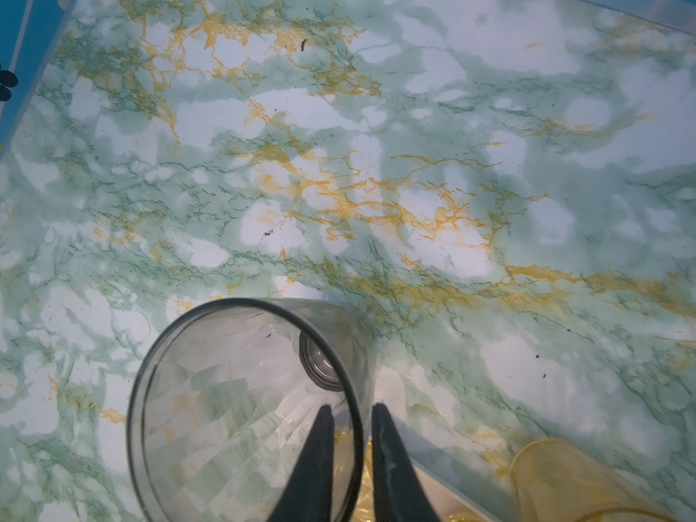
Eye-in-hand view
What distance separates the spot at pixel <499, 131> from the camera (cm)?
The camera is 21.4 centimeters from the spot at pixel <499, 131>.
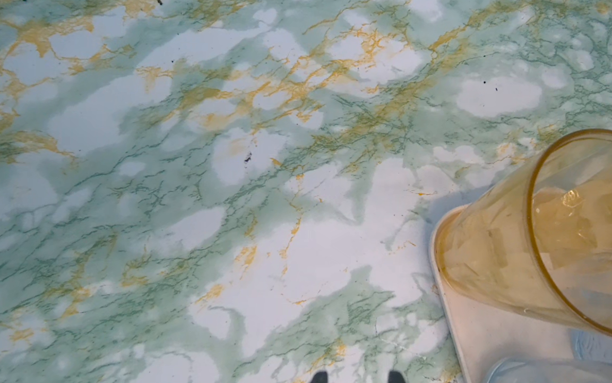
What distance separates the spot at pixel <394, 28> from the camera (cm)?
The camera is 32.2 centimeters from the spot at pixel <394, 28>.
